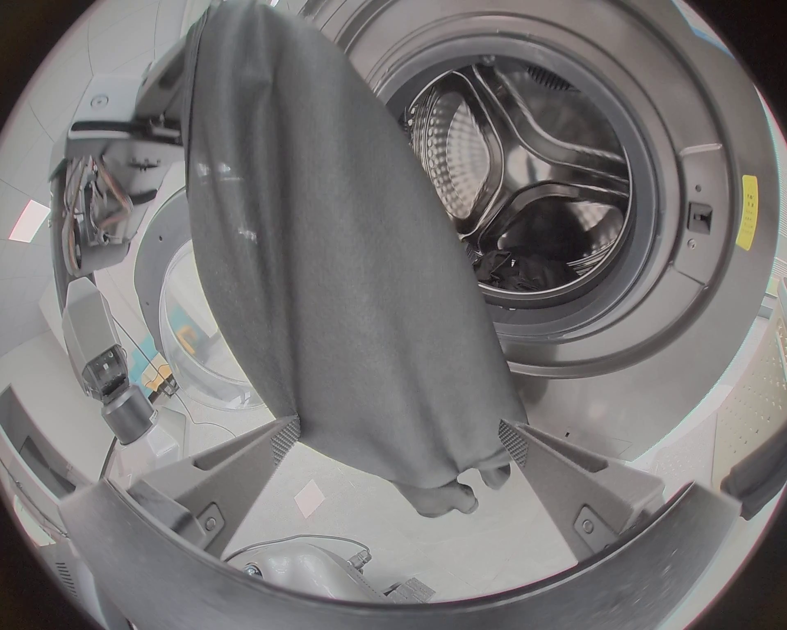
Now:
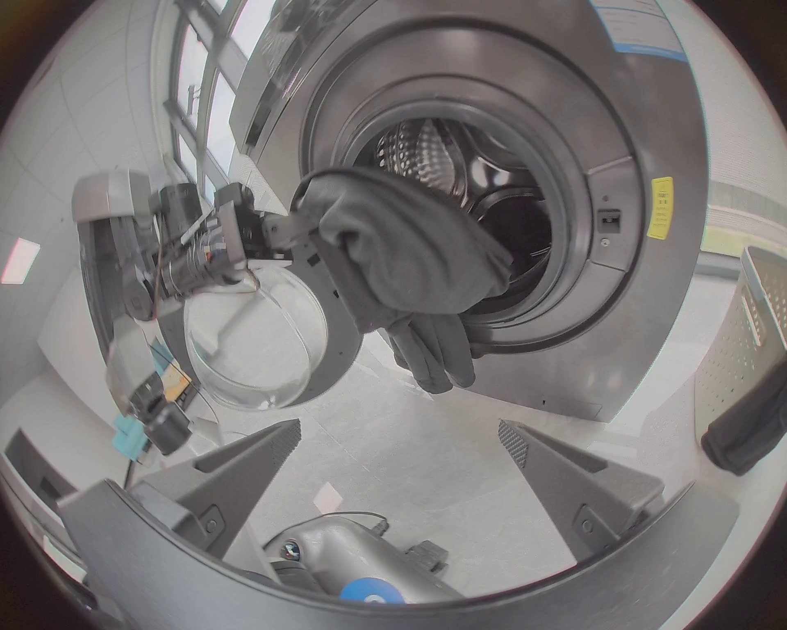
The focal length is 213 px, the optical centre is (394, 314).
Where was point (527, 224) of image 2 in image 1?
[564, 229]
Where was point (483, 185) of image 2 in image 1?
[521, 180]
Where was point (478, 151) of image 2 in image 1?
[519, 138]
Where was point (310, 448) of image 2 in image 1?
[293, 452]
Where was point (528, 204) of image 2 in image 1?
[564, 207]
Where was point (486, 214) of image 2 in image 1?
[518, 216]
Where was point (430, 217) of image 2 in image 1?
moved
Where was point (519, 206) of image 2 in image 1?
[555, 208]
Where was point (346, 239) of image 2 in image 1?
moved
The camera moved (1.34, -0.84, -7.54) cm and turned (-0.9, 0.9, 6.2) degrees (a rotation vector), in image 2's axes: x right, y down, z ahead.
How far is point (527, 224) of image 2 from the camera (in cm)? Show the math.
In image 1: (564, 229)
Lens distortion: too large to triangulate
Depth ≈ 44.1 cm
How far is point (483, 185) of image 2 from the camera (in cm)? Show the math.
In image 1: (521, 180)
Lens distortion: too large to triangulate
Depth ≈ 40.4 cm
